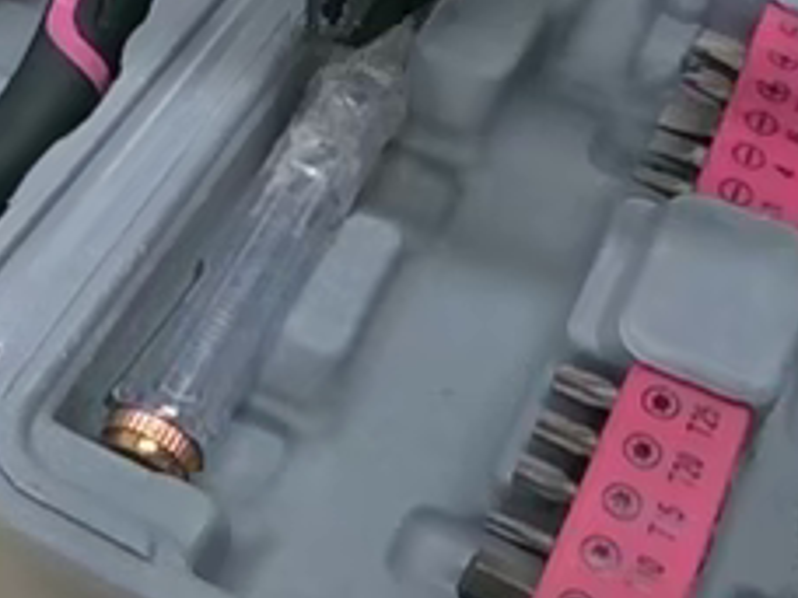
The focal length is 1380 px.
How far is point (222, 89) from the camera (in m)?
0.20
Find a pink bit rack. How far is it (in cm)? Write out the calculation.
Pixel: (659, 508)
Endpoints: (561, 523), (698, 578)
Size in the image = √((698 − 561)² + (578 − 523)²) = 148 px
Physical size ≈ 1.6 cm
Depth = focal length × physical size / size in the image = 1380 × 1.6 / 148 = 14.9 cm
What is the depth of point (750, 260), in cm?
18.1
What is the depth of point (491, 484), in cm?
17.1
